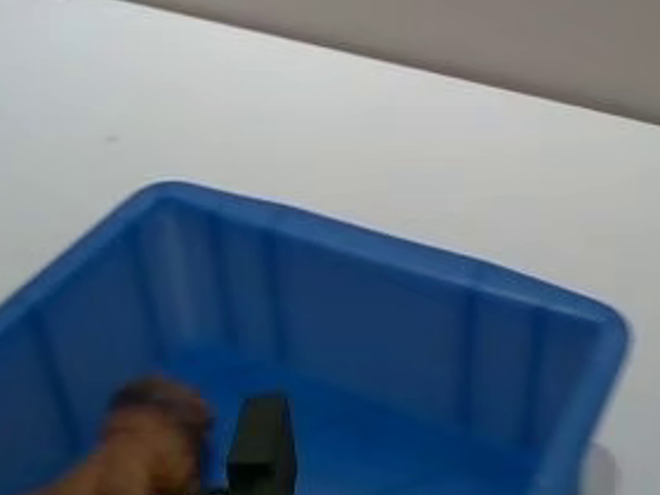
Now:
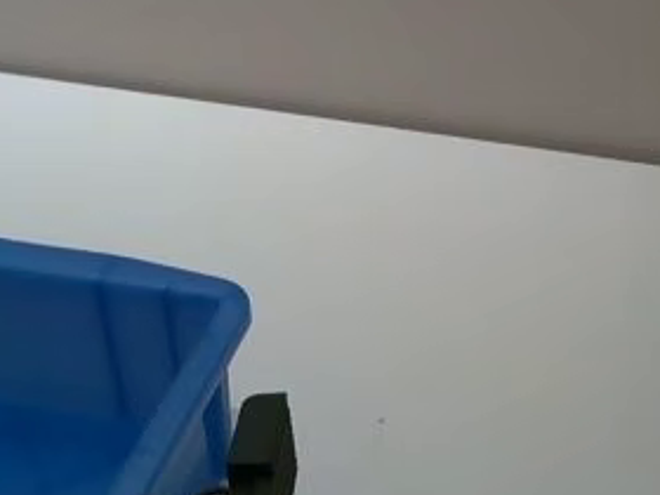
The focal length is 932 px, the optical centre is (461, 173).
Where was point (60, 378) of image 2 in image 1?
[407, 377]
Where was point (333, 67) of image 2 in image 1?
[658, 71]
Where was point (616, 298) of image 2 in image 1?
out of view
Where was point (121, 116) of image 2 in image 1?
[435, 104]
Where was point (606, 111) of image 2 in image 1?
out of view
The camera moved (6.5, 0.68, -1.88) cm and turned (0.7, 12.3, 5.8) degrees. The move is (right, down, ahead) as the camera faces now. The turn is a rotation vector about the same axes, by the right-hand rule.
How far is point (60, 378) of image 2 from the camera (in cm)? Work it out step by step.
Same point in image 1: (407, 377)
Lens distortion: small
Without the rotation = (407, 377) rotated by (-0.7, -12.3, -5.8) degrees = (223, 411)
Parallax in x = 223 - 60 = 163 px
Pixels from centre = 223 - 461 = -238 px
Depth = (focal length * move right - pixels from centre * move ahead) / parallax = (932 * 6.5 - (-238) * (-1.88)) / 163 = (6058 - 447.44) / 163 = 5610.56 / 163 = 34.4 cm
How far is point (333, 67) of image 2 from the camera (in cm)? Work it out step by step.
Same point in image 1: (658, 71)
Lens distortion: small
Without the rotation = (658, 71) rotated by (-0.7, -12.3, -5.8) degrees = (445, 76)
Parallax in x = 445 - 333 = 112 px
Pixels from centre = 445 - 461 = -16 px
Depth = (focal length * move right - pixels from centre * move ahead) / parallax = (932 * 6.5 - (-16) * (-1.88)) / 112 = (6058 - 30.08) / 112 = 6027.92 / 112 = 53.8 cm
